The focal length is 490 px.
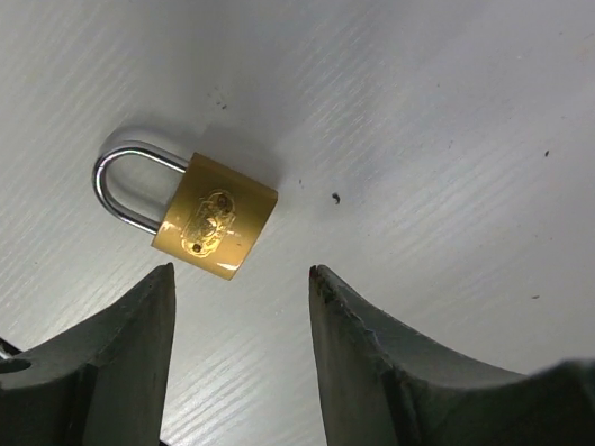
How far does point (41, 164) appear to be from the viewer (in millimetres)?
158

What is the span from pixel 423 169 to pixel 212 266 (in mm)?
79

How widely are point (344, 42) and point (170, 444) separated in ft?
0.649

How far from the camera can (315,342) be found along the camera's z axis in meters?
0.135

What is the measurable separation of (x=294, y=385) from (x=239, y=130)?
0.116 meters

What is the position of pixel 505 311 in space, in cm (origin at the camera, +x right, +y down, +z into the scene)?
(7.8, 3.4, 19.3)

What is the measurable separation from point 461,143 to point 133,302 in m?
0.112

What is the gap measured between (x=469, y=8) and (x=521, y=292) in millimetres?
104

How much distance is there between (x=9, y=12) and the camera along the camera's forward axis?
134 millimetres

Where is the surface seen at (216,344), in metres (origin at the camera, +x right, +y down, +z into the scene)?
(-0.034, 0.050, 0.199)

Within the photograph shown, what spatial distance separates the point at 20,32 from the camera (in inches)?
5.41

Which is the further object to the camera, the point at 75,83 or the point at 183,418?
the point at 183,418

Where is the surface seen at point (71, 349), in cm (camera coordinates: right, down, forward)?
(-3.8, 2.2, 7.9)

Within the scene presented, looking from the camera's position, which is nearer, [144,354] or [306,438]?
[144,354]

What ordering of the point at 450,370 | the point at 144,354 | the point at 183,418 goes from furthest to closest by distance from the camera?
the point at 183,418 → the point at 144,354 → the point at 450,370

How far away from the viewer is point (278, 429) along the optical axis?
22.6cm

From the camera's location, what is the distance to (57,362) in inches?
2.83

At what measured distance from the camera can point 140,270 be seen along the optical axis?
0.181m

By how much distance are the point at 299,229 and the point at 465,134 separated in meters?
0.062

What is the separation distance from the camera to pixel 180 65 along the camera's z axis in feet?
0.473

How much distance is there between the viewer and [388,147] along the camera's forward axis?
6.28 inches

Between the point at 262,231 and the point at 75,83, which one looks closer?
the point at 75,83

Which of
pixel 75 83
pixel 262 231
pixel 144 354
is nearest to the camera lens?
pixel 144 354
